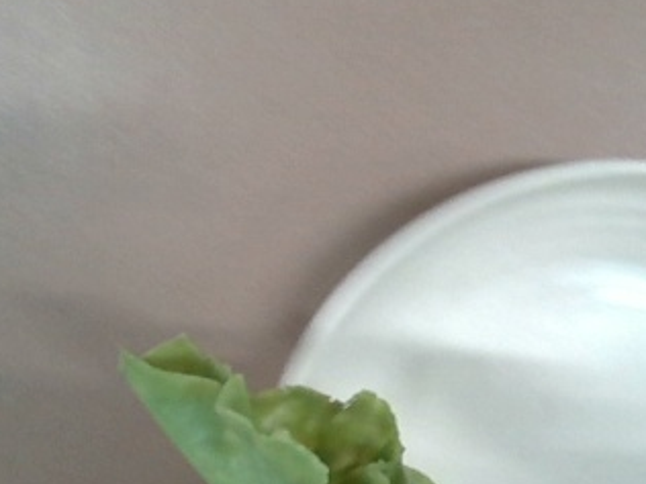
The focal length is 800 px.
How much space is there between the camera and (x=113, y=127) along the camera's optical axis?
9.55 inches

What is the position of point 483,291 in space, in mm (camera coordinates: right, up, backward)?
(48, -15, -233)

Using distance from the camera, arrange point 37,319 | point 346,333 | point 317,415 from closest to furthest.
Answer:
point 317,415
point 346,333
point 37,319

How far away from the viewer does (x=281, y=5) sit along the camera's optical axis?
0.236 meters

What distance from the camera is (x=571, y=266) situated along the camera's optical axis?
231mm

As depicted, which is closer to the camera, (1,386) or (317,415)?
(317,415)

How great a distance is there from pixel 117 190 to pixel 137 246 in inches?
0.69

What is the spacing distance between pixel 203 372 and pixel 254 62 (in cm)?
11.4

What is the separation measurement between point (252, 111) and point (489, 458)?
128 millimetres

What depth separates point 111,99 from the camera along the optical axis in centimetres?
24.2

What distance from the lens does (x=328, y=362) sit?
0.229 meters

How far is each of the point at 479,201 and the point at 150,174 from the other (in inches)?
3.86

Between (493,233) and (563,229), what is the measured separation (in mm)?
21

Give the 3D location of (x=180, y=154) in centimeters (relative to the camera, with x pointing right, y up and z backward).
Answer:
(-4.2, 2.6, -24.2)

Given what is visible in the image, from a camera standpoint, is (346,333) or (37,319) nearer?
(346,333)

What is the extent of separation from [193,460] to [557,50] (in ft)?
0.520

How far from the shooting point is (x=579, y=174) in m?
0.216

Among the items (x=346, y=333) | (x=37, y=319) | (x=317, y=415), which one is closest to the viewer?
(x=317, y=415)

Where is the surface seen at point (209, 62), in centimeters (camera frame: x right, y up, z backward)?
(-3.3, 5.2, -23.9)

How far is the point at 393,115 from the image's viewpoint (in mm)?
237

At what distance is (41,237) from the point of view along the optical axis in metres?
0.247

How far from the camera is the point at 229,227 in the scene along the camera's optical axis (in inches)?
9.59
